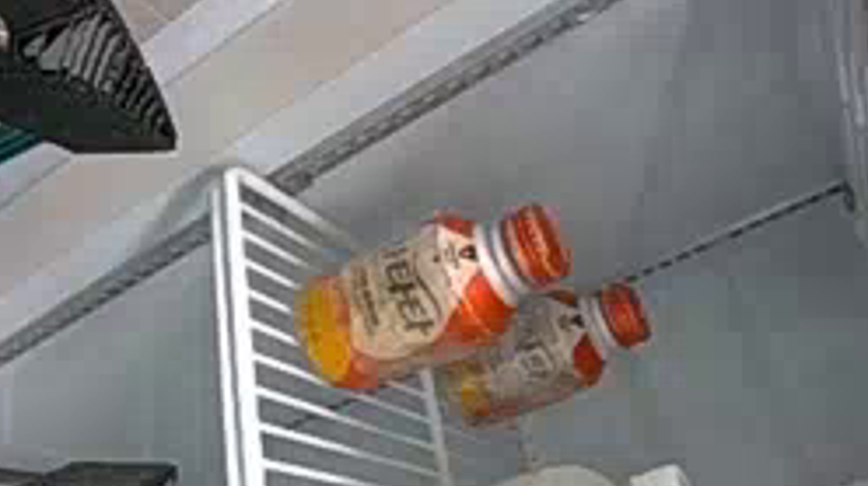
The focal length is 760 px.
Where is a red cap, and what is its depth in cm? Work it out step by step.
Position in the image: (530, 225)
Endpoints: (522, 208), (551, 283)
Size in the image = √((551 - 522)² + (283 - 208)²) = 80 px
Physical size ≈ 3.7 cm
Distance = focal length · physical size / size in the image = 760 · 3.7 / 80 = 35.1 cm
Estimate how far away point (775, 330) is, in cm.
55.5
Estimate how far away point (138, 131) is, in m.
0.169
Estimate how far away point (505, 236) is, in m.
0.349
